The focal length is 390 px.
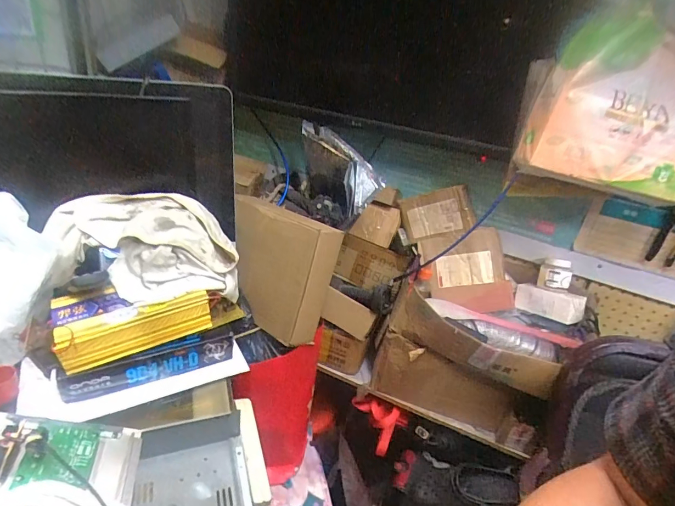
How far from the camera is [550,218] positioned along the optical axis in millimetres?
997

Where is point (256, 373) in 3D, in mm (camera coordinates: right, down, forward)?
(-180, 266, 870)

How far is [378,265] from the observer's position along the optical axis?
1.119 m

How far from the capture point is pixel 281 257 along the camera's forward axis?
948 millimetres

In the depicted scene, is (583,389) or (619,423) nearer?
(619,423)

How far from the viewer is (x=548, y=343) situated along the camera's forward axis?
0.904 m

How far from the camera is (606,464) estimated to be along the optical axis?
34.7cm

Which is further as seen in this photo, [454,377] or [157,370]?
[454,377]

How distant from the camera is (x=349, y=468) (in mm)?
1280

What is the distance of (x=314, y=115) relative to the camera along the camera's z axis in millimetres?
1122

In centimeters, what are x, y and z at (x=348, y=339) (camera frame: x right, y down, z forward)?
(3.2, 25.0, 113.3)

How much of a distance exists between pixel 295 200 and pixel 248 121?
0.999ft

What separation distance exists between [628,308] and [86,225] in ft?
4.025

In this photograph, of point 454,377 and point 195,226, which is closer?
point 195,226

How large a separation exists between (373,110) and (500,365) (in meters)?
0.686

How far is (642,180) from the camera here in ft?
2.418

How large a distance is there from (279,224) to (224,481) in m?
0.549

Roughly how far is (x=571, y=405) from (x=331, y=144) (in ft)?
2.654

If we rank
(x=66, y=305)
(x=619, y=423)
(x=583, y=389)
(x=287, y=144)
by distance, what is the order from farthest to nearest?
(x=287, y=144), (x=583, y=389), (x=66, y=305), (x=619, y=423)

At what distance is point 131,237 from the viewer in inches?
24.84

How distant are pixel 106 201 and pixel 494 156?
31.14 inches

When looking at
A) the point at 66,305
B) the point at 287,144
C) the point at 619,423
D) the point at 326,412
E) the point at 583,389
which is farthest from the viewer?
the point at 326,412

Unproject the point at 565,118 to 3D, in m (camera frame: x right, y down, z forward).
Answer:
(0.410, -0.242, 0.709)
